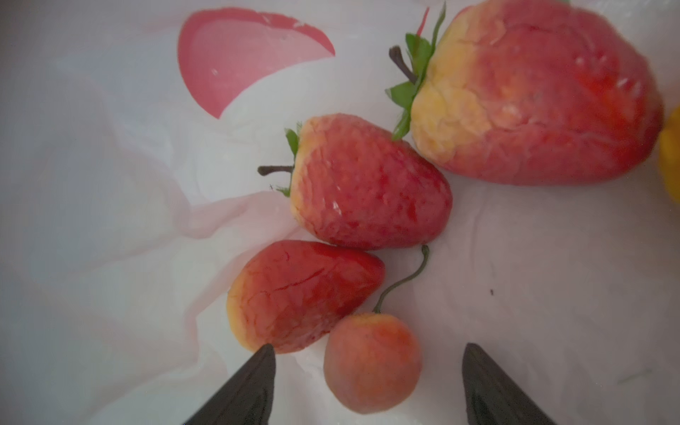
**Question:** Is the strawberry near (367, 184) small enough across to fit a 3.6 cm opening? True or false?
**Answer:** false

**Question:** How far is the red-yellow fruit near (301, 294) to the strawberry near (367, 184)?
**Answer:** About 4.7 cm.

